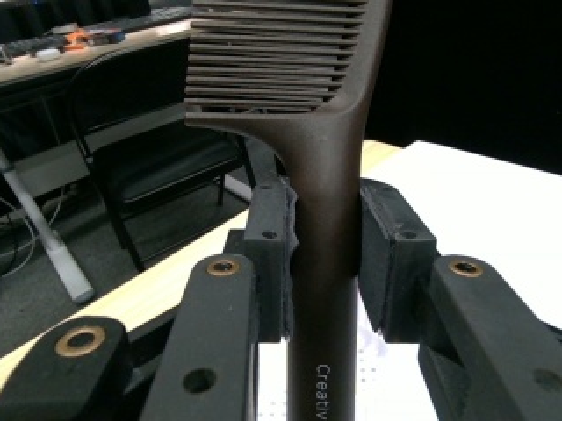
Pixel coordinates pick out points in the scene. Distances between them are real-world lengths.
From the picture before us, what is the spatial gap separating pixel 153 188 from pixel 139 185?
0.135ft

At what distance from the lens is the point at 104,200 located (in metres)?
1.10

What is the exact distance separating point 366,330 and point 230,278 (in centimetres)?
26.8

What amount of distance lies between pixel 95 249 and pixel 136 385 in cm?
164.5

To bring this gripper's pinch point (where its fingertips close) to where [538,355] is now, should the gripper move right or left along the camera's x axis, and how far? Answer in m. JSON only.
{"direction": "right", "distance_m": 0.021}

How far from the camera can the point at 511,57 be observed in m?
0.90

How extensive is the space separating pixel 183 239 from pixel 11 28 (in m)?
1.06

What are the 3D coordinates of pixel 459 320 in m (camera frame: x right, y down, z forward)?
(0.029, 0.018, 0.060)

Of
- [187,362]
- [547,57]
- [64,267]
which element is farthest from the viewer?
[64,267]

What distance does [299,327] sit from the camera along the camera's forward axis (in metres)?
0.10

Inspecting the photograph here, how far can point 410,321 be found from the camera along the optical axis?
7.9 centimetres

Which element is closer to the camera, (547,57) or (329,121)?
(329,121)

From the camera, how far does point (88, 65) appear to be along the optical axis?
2.723 ft

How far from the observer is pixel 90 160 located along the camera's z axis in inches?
39.97

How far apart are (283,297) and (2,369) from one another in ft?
1.32

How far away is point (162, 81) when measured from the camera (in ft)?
3.12

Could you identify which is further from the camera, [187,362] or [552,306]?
[552,306]

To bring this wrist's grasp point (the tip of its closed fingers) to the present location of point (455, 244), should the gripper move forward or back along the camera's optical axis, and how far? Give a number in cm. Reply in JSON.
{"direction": "forward", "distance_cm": 27.2}

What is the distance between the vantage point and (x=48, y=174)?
1.44 metres

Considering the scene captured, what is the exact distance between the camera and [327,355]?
0.313 feet

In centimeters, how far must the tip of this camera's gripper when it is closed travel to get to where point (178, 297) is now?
32.7

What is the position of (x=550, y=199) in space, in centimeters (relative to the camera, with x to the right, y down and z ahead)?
(31.0, -1.3, 42.3)

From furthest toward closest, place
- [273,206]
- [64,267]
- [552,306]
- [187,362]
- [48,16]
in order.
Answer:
[48,16] → [64,267] → [552,306] → [273,206] → [187,362]

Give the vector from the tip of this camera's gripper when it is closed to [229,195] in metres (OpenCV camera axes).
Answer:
(-0.249, -0.070, 1.639)

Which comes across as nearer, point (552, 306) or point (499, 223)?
point (552, 306)

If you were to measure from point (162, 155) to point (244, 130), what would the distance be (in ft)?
3.77

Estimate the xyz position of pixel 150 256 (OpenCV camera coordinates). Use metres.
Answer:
(-0.494, 0.176, 1.463)
